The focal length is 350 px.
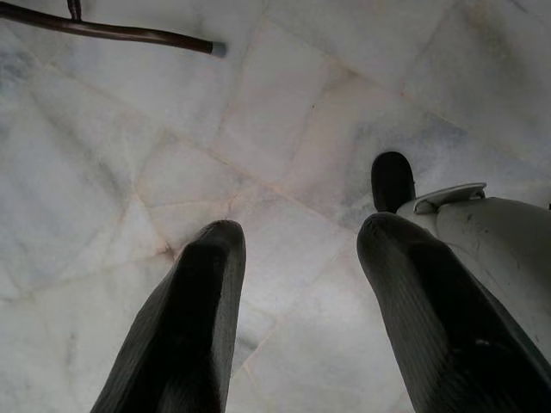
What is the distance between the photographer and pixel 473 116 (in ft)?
1.99

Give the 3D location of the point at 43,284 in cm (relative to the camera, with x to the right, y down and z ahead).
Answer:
(-54.2, 18.5, 79.7)

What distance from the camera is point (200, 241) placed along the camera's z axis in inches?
3.10

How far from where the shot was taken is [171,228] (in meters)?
0.72

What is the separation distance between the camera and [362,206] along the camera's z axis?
64.9cm

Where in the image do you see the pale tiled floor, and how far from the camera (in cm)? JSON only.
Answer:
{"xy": [129, 155], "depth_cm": 71.3}

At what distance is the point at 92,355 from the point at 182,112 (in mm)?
602

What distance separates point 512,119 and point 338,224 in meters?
0.35

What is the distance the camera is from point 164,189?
0.71m

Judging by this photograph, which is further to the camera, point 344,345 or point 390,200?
point 344,345

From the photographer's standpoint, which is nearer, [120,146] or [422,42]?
[422,42]

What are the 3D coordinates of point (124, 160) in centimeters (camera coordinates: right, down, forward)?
(-31.7, -9.1, 71.6)

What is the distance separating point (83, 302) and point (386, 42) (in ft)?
2.74

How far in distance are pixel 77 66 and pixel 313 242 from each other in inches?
23.89

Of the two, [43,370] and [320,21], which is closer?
[320,21]

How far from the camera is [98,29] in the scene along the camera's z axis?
1.829 feet

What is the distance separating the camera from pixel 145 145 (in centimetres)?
70.4

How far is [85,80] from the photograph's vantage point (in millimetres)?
715
